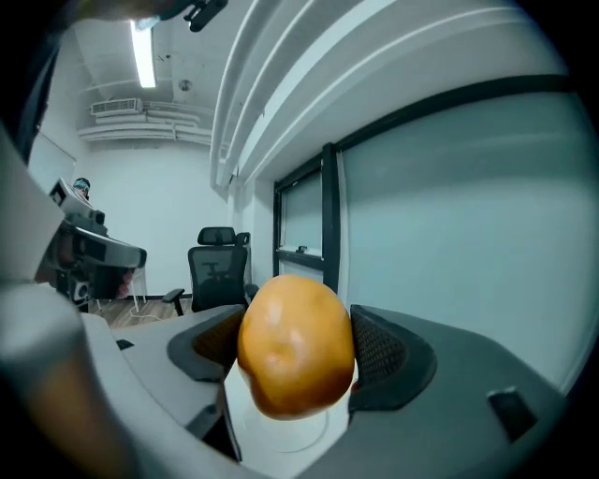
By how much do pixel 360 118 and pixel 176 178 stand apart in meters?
2.805

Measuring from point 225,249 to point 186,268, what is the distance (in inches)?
61.16

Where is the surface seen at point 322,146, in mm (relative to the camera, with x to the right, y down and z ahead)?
(186, -717, 1005)

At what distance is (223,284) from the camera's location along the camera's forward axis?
109.6 centimetres

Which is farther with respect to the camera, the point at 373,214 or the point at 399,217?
the point at 373,214

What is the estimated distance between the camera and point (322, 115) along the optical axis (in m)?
0.671

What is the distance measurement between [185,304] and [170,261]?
0.753 m

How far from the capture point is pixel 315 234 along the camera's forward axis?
4.087ft

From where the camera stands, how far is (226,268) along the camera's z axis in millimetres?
1154

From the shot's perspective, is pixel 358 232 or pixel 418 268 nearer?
pixel 418 268

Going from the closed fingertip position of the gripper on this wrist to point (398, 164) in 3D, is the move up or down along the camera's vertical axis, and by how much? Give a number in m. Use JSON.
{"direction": "up", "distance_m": 0.457}

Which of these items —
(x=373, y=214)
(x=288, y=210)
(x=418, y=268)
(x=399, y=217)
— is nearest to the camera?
(x=418, y=268)

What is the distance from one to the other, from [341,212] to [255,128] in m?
1.282

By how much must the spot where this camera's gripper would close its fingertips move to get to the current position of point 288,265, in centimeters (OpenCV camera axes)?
(-11.4, 28.4, 153.0)

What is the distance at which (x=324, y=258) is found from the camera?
3.345 feet

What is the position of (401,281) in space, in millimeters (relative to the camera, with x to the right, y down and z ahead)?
(552, 241, 649)

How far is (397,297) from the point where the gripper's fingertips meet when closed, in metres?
0.832

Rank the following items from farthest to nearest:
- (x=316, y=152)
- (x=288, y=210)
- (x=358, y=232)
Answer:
(x=288, y=210), (x=316, y=152), (x=358, y=232)

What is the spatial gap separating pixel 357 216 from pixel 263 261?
4.069 feet

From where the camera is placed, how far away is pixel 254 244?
1.649 m

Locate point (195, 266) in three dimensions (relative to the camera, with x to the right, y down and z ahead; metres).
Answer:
(-0.888, 0.254, 1.039)

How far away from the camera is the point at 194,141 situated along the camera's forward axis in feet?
6.009

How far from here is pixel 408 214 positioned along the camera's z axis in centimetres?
62.3

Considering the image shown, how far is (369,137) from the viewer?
0.767 m

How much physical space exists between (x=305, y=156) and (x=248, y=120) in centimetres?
56.9

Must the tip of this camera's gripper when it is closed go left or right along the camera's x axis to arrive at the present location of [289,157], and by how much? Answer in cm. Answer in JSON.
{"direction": "left", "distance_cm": 7.7}

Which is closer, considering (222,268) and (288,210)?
(222,268)
